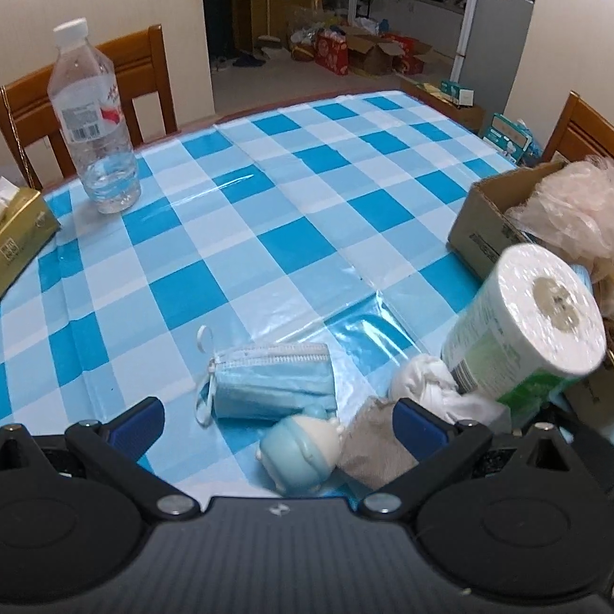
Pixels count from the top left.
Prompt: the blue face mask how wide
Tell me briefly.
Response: Roughly 5.0 cm.

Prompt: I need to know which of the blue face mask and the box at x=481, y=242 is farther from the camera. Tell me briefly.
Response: The box is farther.

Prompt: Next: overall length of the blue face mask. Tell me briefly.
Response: close to 9.7 cm

